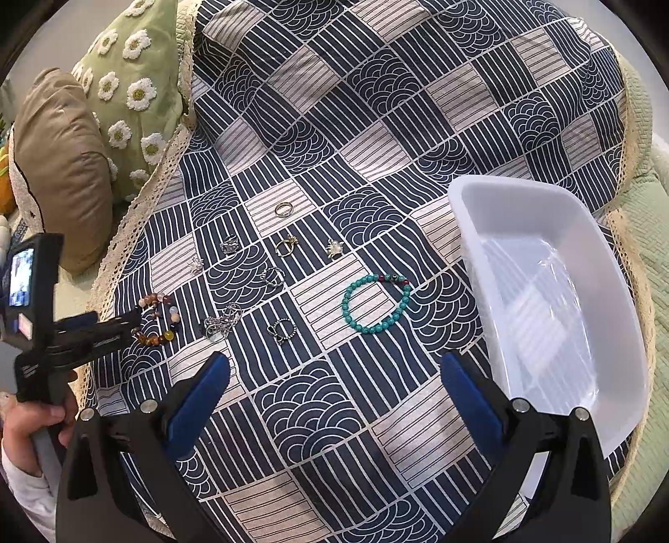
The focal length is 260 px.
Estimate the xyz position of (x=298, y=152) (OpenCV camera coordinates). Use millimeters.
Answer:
(-49, -183, 343)

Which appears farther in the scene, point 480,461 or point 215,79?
point 215,79

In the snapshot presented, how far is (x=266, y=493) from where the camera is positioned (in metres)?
0.15

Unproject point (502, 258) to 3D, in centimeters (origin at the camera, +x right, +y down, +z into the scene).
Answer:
(19.0, -2.1, 24.1)

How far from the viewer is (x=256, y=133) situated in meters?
0.33

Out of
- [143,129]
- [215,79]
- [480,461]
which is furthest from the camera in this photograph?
[215,79]

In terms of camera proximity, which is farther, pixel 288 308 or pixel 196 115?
pixel 196 115

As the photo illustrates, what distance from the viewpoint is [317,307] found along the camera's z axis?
0.24m

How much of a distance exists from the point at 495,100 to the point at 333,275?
31.0 centimetres

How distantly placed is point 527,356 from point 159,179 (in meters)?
0.50

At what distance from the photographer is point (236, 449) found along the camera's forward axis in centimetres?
17.5

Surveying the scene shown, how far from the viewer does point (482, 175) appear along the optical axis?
0.21m

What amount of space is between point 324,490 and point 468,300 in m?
0.21

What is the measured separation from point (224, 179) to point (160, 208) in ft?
0.36

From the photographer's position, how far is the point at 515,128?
229 mm

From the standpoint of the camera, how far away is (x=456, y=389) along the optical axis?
9.1 cm

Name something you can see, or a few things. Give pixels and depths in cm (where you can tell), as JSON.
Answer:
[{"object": "turquoise bead bracelet", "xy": [347, 309]}, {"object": "tan pillow", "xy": [59, 167]}, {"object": "green flowered pillow", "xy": [126, 84]}, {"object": "white plastic tray", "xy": [544, 293], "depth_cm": 21.7}]

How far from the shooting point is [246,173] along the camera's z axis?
0.35 m
